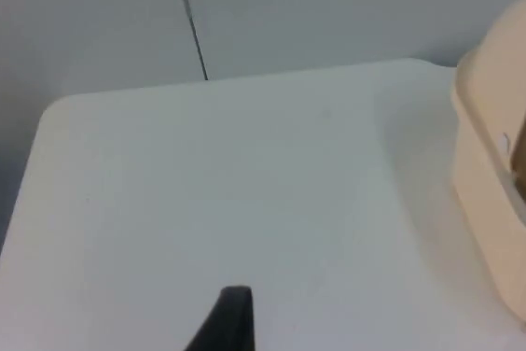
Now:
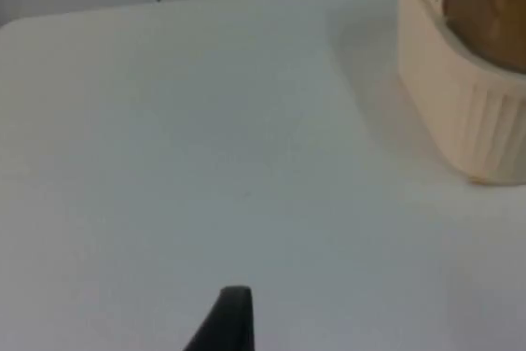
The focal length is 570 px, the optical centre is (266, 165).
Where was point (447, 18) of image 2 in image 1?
[515, 174]
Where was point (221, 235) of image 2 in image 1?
out of view
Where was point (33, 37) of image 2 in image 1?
[82, 118]
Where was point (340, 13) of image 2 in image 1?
[392, 103]
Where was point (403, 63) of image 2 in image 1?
[459, 180]
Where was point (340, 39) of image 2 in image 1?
[392, 136]
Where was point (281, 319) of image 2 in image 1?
out of view
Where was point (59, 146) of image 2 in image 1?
[107, 253]
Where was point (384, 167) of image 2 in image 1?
[437, 304]
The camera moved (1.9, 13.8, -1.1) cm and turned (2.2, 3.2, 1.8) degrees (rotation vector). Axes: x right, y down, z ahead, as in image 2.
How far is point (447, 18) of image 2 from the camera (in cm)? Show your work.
Match in image 1: (515, 174)
Lens distortion: small
With the camera's turn undone = (515, 174) rotated by (-2.2, -3.2, -1.8) degrees = (479, 188)
Disparity in y = 188 - 18 = 170 px
Pixels from centre = 188 - 165 = 23 px
Depth = (focal length × move down - pixels from centre × move ahead) / disparity = (570 × 13.8 - 23 × (-1.1)) / 170 = (7866 - (-25.3)) / 170 = 7891.3 / 170 = 46.4 cm
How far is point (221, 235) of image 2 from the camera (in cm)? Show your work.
Match in image 1: out of view, so can't triangulate
Depth ≈ 48.8 cm
